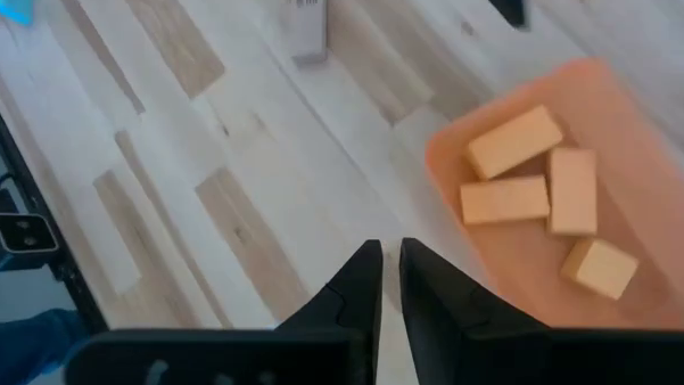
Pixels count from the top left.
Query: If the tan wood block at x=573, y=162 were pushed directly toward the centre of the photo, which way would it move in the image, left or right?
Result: Left.
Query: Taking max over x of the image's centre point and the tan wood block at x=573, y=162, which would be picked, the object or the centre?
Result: The object.
